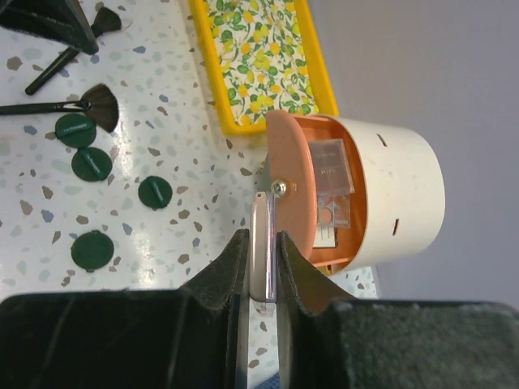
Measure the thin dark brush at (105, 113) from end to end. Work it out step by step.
Physical span ~ 6.3 cm
Endpoints: (88, 90), (115, 126)
Span in the image = sqrt((115 - 88)**2 + (126 - 90)**2) = 45 px
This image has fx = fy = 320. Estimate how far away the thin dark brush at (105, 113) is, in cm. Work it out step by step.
Depth = focal length * physical span / span in the image = 320 * 6.3 / 45 = 44.8 cm
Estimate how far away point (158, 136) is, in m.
0.519
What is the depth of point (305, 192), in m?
0.348
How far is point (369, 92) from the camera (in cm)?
66.2
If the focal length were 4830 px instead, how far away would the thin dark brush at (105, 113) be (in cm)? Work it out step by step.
Depth = focal length * physical span / span in the image = 4830 * 6.3 / 45 = 676.2 cm
